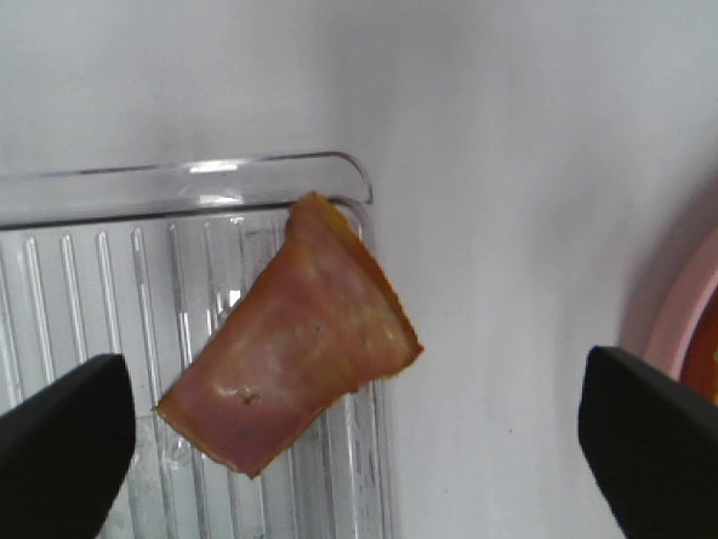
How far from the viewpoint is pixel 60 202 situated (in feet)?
0.63

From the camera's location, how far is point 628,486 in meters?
0.11

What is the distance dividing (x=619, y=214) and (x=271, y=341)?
12.8 centimetres

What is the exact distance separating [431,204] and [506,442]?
0.09m

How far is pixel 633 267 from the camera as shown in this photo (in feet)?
0.71

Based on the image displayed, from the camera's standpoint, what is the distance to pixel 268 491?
216 mm

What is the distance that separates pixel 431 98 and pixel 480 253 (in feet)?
0.18

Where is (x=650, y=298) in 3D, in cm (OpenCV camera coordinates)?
(10.5, 1.0, 21.8)

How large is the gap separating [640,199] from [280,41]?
0.14 meters

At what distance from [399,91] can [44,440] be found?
14.8 cm

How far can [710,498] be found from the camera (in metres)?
0.09

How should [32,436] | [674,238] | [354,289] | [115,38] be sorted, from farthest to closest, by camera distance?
[674,238] → [115,38] → [354,289] → [32,436]

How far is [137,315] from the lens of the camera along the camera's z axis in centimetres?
20.0

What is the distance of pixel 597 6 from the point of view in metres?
0.20

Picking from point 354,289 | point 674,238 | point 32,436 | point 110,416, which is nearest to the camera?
point 32,436

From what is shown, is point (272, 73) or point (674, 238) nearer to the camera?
point (272, 73)

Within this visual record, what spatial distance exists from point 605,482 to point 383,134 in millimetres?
125

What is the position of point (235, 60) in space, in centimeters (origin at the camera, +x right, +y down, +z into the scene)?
(-4.0, -6.7, 18.9)

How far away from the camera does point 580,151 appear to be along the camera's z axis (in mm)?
206

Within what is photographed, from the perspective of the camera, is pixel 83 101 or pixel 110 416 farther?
pixel 83 101

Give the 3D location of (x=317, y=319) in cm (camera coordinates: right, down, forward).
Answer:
(-1.2, 1.5, 17.7)

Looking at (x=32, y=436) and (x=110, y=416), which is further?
(x=110, y=416)

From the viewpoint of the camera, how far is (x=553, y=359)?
219 mm
